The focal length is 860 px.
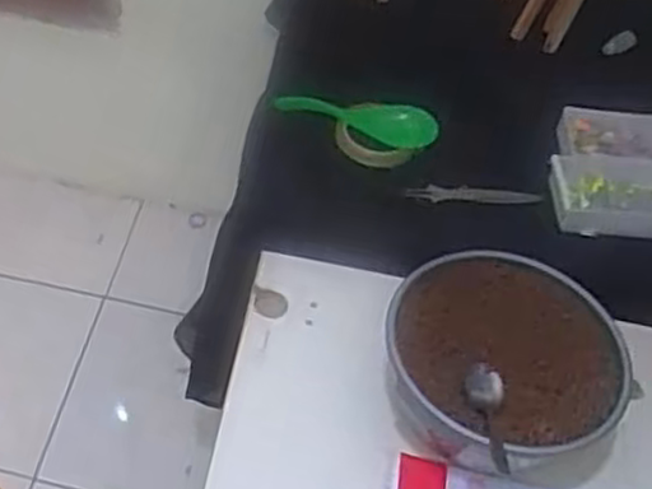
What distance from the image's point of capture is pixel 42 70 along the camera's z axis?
1.73 metres

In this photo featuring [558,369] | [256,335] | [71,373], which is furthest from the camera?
[71,373]

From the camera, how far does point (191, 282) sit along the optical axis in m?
1.76

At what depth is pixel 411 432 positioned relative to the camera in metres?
0.80

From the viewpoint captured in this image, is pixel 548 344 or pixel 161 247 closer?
pixel 548 344

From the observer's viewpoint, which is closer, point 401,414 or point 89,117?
point 401,414

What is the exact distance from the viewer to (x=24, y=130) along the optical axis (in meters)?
1.80

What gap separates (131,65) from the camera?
1679 millimetres

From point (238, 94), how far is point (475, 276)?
928mm

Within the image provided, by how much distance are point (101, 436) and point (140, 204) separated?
517 mm

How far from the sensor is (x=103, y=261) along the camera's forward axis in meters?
1.77

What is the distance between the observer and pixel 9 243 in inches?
68.92

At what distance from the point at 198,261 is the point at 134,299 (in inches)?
6.25

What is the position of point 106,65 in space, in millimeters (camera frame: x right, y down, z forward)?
(-448, -366, 1692)

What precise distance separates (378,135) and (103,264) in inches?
35.76

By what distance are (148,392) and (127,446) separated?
4.42 inches

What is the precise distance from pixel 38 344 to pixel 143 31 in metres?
0.66

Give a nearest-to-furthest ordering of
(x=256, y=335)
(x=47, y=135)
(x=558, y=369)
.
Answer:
(x=558, y=369) → (x=256, y=335) → (x=47, y=135)

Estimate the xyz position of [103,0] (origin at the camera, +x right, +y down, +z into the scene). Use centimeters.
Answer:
(-43.3, -47.7, 160.9)

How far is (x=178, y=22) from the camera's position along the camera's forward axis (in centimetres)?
159.4

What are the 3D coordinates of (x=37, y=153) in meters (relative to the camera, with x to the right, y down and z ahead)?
(-0.638, -0.200, 1.819)

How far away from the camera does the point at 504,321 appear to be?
0.82 meters

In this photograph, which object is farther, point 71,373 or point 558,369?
point 71,373
